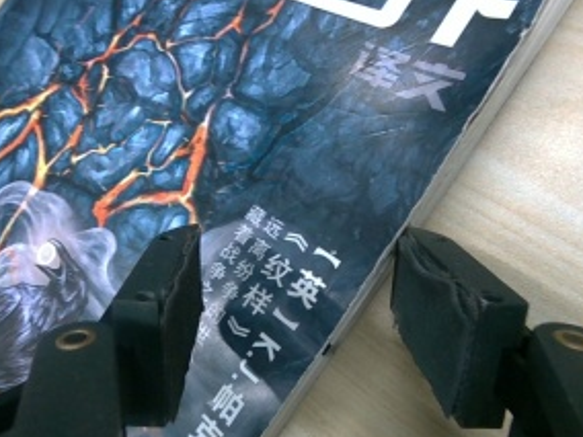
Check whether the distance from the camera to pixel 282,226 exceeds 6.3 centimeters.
yes
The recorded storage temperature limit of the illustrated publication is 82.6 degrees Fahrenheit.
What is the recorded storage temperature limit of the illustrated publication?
82.6 degrees Fahrenheit.
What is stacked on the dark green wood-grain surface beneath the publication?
Nothing is evident; the surface is pale beige.
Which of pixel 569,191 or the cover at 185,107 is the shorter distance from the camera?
Pixel 569,191 is nearer.
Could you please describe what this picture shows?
The picture shows a dark blue illustrated book or magazine with orange vein-like lines and Chinese text on its cover, lying on a pale wood-grain surface between two black gripper fingers.
